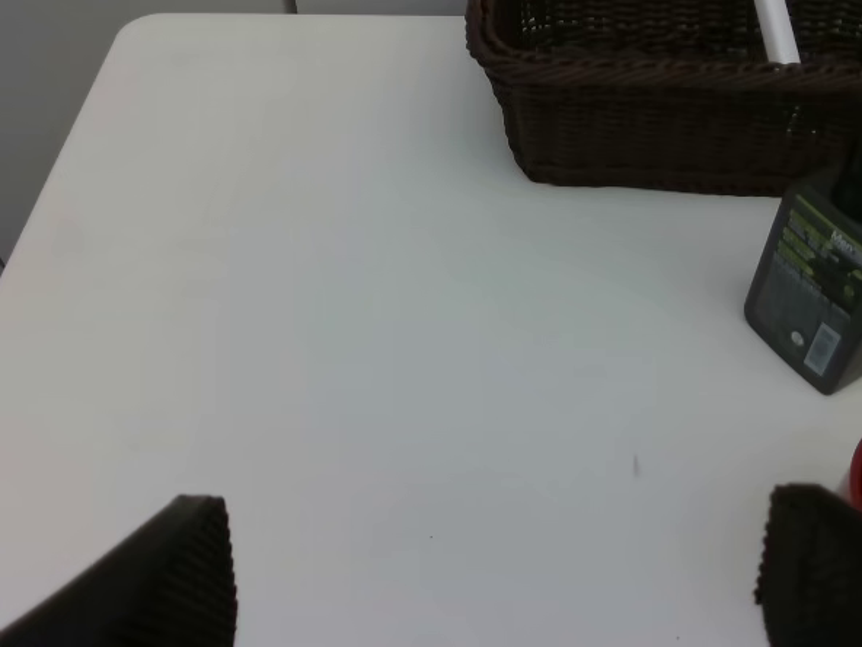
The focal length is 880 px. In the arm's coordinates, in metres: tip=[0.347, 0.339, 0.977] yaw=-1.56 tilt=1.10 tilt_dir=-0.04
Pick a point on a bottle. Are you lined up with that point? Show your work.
Bottle: pixel (837, 283)
Where the gripper would land if lowered straight down: below the image
Error right in the image ≈ 0.185 m
Error up in the image ≈ 0.211 m
Image right, in the arm's axes = (cos(yaw), sin(yaw)) = (cos(-1.56), sin(-1.56)) = (0.011, -1.000)
Image up, in the arm's axes = (-sin(yaw), cos(yaw)) = (1.000, 0.011)
Move = error right × image right + error up × image up = 0.185 × (0.011, -1.000) + 0.211 × (1.000, 0.011) = (0.213, -0.183) m
New position = tip + move = (0.347, 0.339) + (0.213, -0.183) = (0.560, 0.156) m
Length of the move = √(0.213² + (-0.183)²) = 0.281 m
Lined up (within 0.02 m)? 0.281 ≥ 0.02, so no
